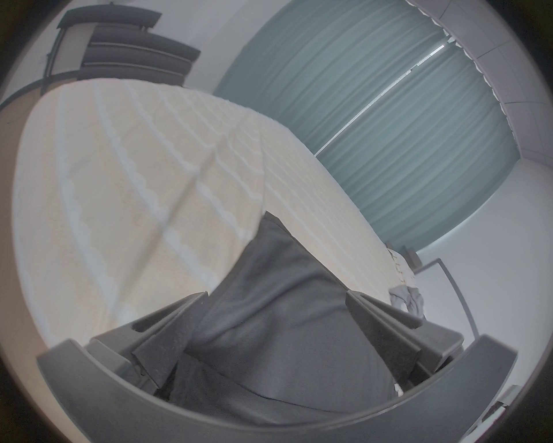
> How far apart are the spot at <398, 199> and the spot at <280, 219> in real space, point to point, in cm? Number only.
169.1
> Say which is more distant from the camera: the spot at <332, 229> or the spot at <252, 260>.
spot at <332, 229>
> What distance is the spot at <232, 338> from the camera at, in cm? Number only.
10.9
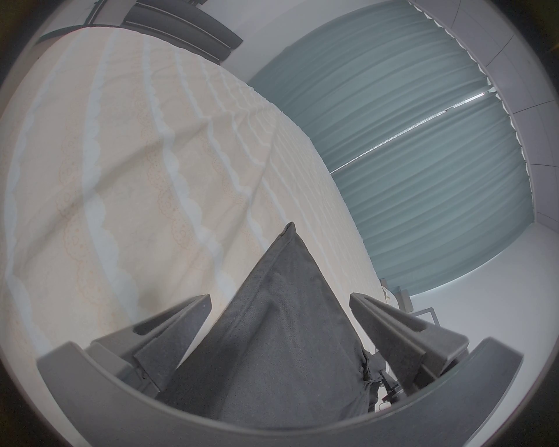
> How far apart are the spot at <161, 261> and the spot at <246, 198> in real space, point to point, in cm? Number only.
12.3
> Say which is more distant from the camera: the spot at <285, 331> or the spot at <397, 207>.
spot at <397, 207>
> What distance is the spot at <391, 276> from the camera at, in cm? Number only.
144.9
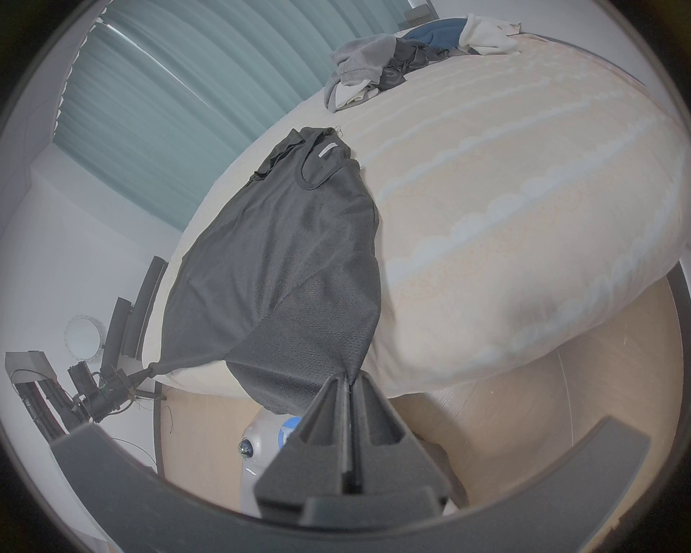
> How far apart are the spot at <203, 418> and the spot at <409, 249> in real space, point to point, in cm? Number only.
142.7
> Say which is more distant from the camera: the spot at <409, 249> or the spot at <210, 233>.
spot at <210, 233>
> What distance is the spot at <369, 285> from the camera at, in cm? Number only.
11.2
